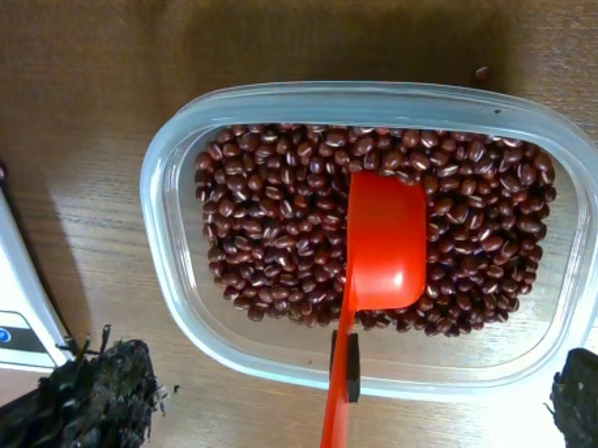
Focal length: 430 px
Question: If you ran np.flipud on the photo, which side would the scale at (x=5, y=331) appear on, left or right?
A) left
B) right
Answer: A) left

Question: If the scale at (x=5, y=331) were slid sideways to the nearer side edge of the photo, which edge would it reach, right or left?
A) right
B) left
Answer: B) left

